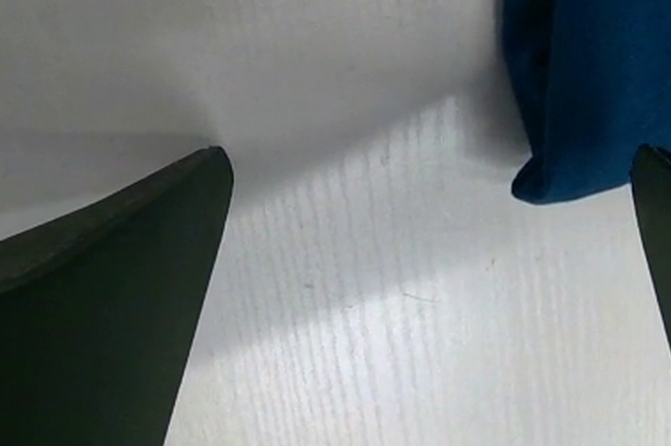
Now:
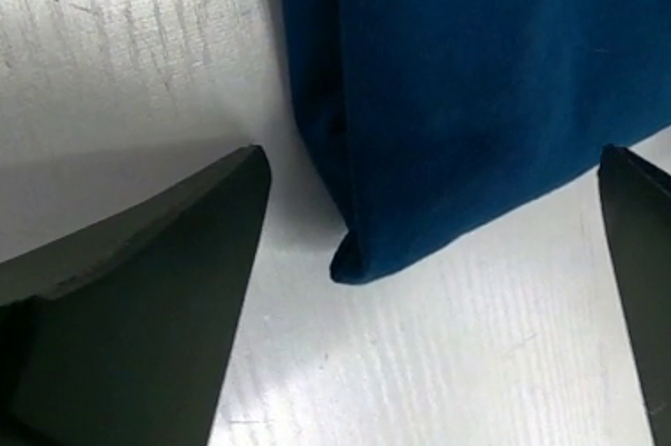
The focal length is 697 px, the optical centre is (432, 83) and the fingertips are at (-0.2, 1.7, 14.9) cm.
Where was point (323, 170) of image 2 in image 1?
[520, 96]
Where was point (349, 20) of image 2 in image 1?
out of view
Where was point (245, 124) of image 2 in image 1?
[456, 43]
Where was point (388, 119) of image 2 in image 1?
[584, 59]
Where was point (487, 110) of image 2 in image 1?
out of view
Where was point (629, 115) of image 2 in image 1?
out of view
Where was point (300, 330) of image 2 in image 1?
[475, 232]
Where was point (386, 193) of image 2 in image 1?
[576, 128]
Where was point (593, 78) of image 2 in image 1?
out of view
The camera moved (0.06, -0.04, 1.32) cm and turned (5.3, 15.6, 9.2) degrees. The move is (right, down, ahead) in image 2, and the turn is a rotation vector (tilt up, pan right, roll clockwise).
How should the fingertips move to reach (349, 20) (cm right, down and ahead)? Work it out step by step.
Match in image 1: out of view, so can't triangulate
Estimated depth ≈ 14.7 cm
Right of the camera = (x − centre x) × depth ÷ focal length = (349 − 432) × 14.7 ÷ 697 = -1.8 cm
Down from the camera = (y − centre y) × depth ÷ focal length = (20 − 83) × 14.7 ÷ 697 = -1.3 cm
Offset = (right, down, depth) − fingertips = (-1.8, -1.3, 14.7) − (-0.2, 1.7, 14.9) = (-1.6, -3.0, -0.2) cm
Between the fingers? no
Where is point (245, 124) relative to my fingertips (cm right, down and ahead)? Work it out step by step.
Match in image 1: (456, 43)
Lens distortion: small
Without the rotation = (456, 43) rotated by (-5.3, -15.6, -9.2) degrees = (262, 120)
Disparity in x = 262 − 245 = 17 px
Pixels from centre = 262 − 432 = -170 px
Depth = (focal length × move right − pixels from centre × move ahead) ÷ disparity = (697 × 0.06 − (-170) × 1.32) ÷ 17 = (41.82 − (-224.4)) ÷ 17 = 266.22 ÷ 17 = 15.7 cm
Right of the camera = (x − centre x) × depth ÷ focal length = (245 − 432) × 15.7 ÷ 697 = -4.2 cm
Down from the camera = (y − centre y) × depth ÷ focal length = (124 − 83) × 15.7 ÷ 697 = 0.9 cm
Offset = (right, down, depth) − fingertips = (-4.2, 0.9, 15.7) − (-0.2, 1.7, 14.9) = (-4.0, -0.8, 0.8) cm
Between the fingers? maybe
